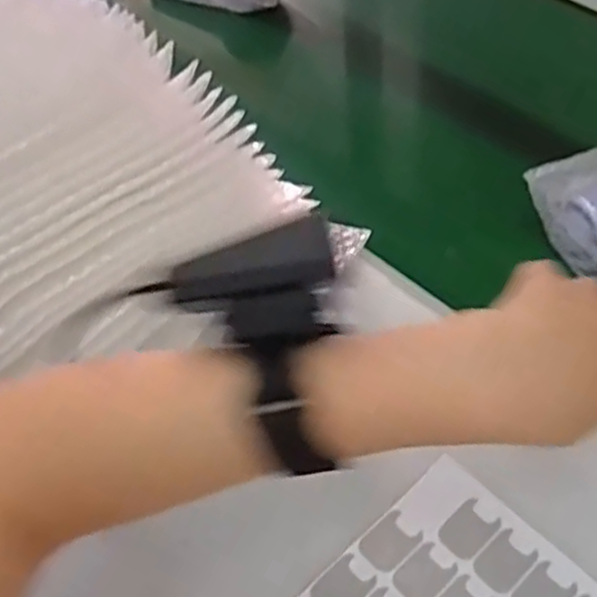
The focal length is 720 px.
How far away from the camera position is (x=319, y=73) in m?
1.117

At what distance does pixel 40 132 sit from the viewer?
0.460 metres

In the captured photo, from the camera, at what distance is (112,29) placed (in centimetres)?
50.7

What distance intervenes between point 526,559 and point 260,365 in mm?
215

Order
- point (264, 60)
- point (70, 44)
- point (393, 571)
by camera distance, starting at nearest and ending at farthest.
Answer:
point (393, 571)
point (70, 44)
point (264, 60)

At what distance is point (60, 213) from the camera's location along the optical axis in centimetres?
43.7

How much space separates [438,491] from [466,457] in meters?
0.054

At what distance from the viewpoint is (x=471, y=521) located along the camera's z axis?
39.5 cm

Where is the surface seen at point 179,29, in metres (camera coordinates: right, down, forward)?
(-0.127, -0.295, 0.845)

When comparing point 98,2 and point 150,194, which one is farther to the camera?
point 98,2

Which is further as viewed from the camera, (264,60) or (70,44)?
(264,60)

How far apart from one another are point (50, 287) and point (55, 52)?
0.171m

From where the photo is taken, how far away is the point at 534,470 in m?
0.442

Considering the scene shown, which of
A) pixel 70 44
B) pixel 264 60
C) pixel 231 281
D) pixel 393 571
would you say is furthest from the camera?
pixel 264 60

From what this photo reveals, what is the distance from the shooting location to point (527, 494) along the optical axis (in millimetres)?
439

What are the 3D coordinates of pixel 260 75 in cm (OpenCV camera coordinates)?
(-3.9, -25.3, 85.7)

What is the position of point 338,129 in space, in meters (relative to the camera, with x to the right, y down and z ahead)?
(0.067, -0.264, 1.162)

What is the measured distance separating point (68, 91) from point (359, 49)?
0.695 m

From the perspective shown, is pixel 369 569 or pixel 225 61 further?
pixel 225 61

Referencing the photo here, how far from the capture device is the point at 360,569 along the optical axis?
38.3 cm

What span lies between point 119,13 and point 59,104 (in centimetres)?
8.7

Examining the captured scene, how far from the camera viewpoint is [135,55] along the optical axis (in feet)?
1.639

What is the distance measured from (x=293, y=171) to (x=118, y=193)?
758mm
